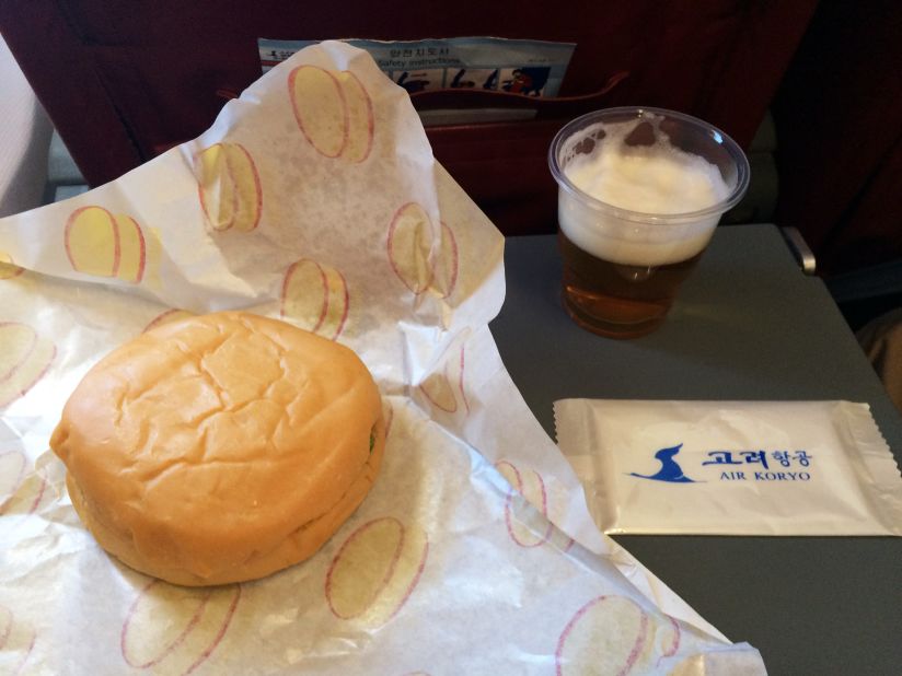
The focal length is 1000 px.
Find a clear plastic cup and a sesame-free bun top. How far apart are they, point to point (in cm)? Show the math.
Clear plastic cup: at (638, 210), depth ~ 36.0 cm
Sesame-free bun top: at (221, 446), depth ~ 32.3 cm
Difference across the image ~ 16.4 cm
Depth difference = 36.0 - 32.3 = 3.7 cm
Straight-line distance = sqrt(difference across the image**2 + depth difference**2) = sqrt(16.4**2 + 3.7**2) = 16.8 cm
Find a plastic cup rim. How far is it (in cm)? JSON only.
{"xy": [649, 216], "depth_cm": 34.4}
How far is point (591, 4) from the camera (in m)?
0.37
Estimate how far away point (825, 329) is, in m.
0.40
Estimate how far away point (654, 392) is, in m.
0.38
